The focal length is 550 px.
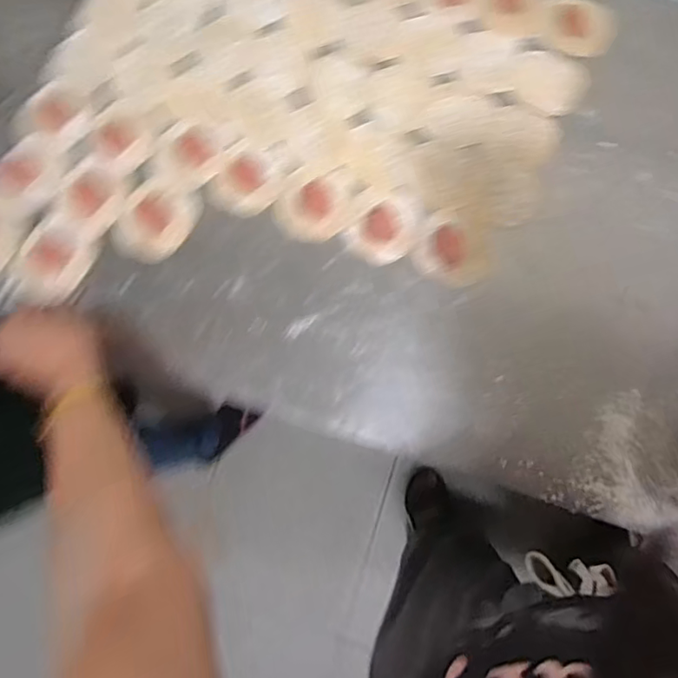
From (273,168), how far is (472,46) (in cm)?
27.8

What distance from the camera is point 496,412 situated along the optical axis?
0.54 metres

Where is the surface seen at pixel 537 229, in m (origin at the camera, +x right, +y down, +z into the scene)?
(0.214, -0.118, 0.555)

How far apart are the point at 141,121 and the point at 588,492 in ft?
2.06

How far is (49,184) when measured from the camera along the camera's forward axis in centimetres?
65.4

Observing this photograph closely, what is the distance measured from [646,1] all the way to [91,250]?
706 mm

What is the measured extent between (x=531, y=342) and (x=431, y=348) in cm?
10.4

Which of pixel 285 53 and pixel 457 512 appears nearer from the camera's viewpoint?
pixel 285 53

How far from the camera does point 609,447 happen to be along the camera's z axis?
51.9 centimetres

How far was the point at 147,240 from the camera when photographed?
0.63 meters

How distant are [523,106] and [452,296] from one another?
23.6 centimetres

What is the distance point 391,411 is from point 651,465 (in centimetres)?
25.6

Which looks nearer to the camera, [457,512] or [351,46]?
[351,46]

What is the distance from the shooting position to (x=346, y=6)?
63.0 centimetres

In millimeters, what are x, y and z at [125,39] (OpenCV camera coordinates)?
(-254, -363, 664)

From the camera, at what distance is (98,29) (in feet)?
2.19

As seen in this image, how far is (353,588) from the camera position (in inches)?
51.94

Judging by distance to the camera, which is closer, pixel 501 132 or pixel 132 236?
pixel 501 132

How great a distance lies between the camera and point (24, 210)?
651 mm

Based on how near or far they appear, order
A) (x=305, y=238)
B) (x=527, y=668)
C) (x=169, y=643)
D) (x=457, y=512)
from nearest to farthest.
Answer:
(x=527, y=668) → (x=169, y=643) → (x=305, y=238) → (x=457, y=512)

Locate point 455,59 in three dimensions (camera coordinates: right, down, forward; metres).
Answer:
(0.136, -0.334, 0.600)

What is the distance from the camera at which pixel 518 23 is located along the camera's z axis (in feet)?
1.92

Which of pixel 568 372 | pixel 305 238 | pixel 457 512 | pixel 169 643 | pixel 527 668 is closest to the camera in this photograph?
pixel 527 668
